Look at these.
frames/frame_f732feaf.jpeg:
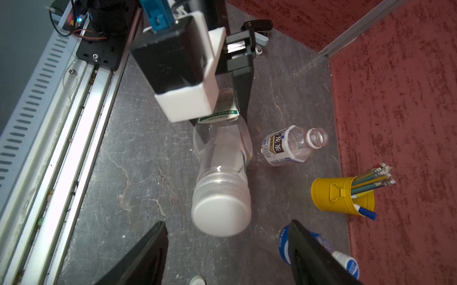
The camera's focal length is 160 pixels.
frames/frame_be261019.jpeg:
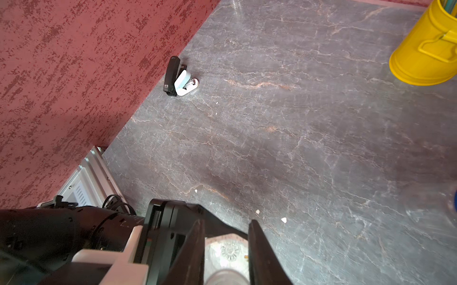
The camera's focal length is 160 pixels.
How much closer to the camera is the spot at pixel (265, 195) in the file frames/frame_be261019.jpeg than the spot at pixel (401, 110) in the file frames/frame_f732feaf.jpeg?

16 cm

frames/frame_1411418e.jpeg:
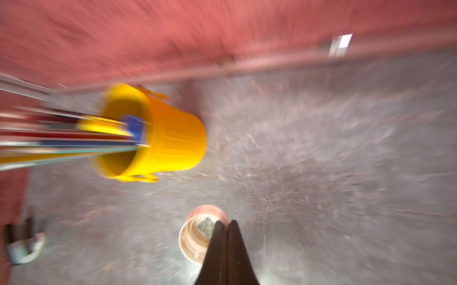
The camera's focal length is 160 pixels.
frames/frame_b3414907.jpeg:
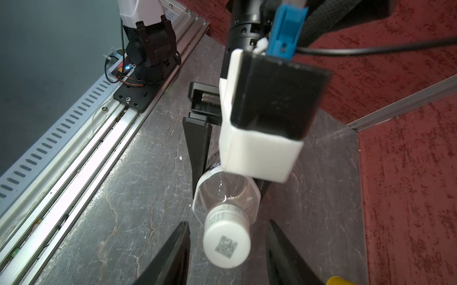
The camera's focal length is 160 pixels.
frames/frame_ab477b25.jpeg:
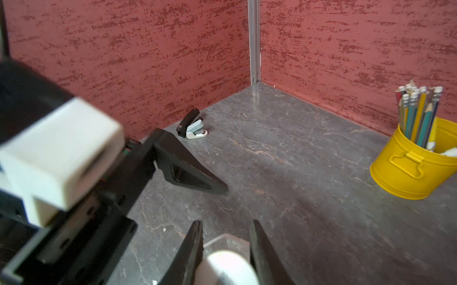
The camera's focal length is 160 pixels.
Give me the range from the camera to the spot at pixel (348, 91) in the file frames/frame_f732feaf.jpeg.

63 cm

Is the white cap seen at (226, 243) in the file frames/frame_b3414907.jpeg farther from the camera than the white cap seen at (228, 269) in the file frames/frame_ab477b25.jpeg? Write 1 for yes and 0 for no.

1

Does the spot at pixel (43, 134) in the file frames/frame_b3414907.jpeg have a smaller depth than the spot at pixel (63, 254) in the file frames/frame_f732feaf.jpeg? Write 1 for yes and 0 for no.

0

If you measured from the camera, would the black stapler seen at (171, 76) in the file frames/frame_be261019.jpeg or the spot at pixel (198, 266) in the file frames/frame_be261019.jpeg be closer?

the spot at pixel (198, 266) in the file frames/frame_be261019.jpeg

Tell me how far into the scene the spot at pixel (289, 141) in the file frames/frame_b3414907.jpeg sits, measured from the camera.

6 cm

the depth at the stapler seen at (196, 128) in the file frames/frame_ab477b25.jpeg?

50 cm

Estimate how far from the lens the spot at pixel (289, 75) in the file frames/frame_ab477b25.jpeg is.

62 cm

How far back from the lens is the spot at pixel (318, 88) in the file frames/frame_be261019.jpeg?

34 cm

